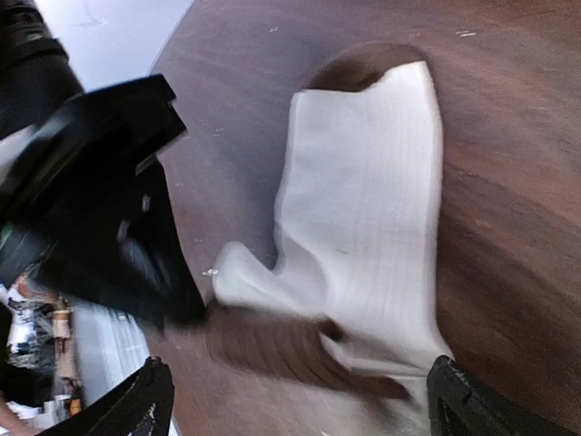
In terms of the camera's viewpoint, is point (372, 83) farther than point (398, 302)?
Yes

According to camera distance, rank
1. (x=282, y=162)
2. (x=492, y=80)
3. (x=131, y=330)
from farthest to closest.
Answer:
1. (x=131, y=330)
2. (x=282, y=162)
3. (x=492, y=80)

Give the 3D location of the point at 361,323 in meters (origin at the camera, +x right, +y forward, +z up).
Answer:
(0.026, 0.114, -0.042)

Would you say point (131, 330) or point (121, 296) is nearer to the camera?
point (121, 296)

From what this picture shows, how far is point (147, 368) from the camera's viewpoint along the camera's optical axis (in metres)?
0.081

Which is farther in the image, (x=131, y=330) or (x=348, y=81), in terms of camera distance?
(x=131, y=330)

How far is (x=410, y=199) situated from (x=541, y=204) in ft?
0.165

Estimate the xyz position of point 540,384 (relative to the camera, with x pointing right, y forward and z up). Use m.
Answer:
(0.078, 0.066, -0.054)

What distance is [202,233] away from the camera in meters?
0.206

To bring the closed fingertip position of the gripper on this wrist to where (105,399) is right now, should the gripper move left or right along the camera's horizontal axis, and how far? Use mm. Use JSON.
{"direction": "left", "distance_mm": 53}

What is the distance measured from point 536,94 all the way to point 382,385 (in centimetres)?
12.5

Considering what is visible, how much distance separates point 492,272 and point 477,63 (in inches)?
3.29

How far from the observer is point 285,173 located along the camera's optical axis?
163mm

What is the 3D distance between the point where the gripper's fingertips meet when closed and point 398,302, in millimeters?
46

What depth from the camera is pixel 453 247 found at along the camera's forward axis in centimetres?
9.8

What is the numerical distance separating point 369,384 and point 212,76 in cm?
26.9

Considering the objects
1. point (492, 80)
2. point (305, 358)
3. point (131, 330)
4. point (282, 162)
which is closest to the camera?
point (492, 80)

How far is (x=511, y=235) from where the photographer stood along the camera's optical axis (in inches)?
3.33

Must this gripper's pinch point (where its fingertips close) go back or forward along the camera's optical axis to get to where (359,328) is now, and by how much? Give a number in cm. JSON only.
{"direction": "forward", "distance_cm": 2.2}

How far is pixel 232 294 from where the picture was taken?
167 millimetres

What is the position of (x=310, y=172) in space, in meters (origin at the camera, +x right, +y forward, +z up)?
(0.007, 0.150, 0.021)

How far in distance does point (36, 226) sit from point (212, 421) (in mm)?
157

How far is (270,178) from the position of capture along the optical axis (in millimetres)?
170

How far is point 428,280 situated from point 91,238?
117mm

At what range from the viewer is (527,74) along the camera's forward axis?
86 millimetres

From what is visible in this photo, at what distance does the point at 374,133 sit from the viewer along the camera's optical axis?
130mm

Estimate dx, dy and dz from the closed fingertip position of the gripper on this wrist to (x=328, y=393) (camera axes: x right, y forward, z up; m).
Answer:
(0.013, 0.025, -0.022)
